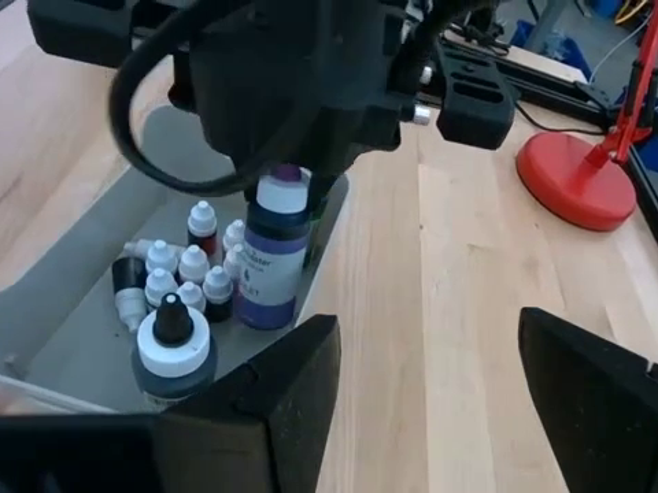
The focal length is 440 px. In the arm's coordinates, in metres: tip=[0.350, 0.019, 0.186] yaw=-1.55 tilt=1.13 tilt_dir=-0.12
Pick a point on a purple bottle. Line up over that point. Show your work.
Purple bottle: pixel (278, 225)
Going straight down, the gripper lands: below the picture
Error right in the picture ≈ -0.045 m
Error up in the picture ≈ 0.100 m
Picture right, in the arm's axes = (cos(yaw), sin(yaw)) = (cos(-1.55), sin(-1.55)) = (0.021, -1.000)
Picture up, in the arm's axes = (-sin(yaw), cos(yaw)) = (1.000, 0.021)
Move = error right * picture right + error up * picture up = -0.045 * (0.021, -1.000) + 0.100 * (1.000, 0.021) = (0.099, 0.047) m
Target = tip + move = (0.350, 0.019) + (0.099, 0.047) = (0.449, 0.066) m
Length of the move = sqrt(0.099^2 + 0.047^2) = 0.110 m
Already lined up (within 0.02 m)? 0.110 >= 0.02, so no
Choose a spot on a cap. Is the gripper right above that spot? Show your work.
Cap: pixel (192, 260)
Going straight down, the gripper lands: below the picture
Error right in the picture ≈ -0.093 m
Error up in the picture ≈ 0.114 m
Picture right, in the arm's axes = (cos(yaw), sin(yaw)) = (cos(-1.55), sin(-1.55)) = (0.021, -1.000)
Picture up, in the arm's axes = (-sin(yaw), cos(yaw)) = (1.000, 0.021)
Move = error right * picture right + error up * picture up = -0.093 * (0.021, -1.000) + 0.114 * (1.000, 0.021) = (0.112, 0.095) m
Target = tip + move = (0.350, 0.019) + (0.112, 0.095) = (0.462, 0.114) m
Length of the move = sqrt(0.112^2 + 0.095^2) = 0.147 m
Lined up (within 0.02 m)? 0.147 >= 0.02, so no
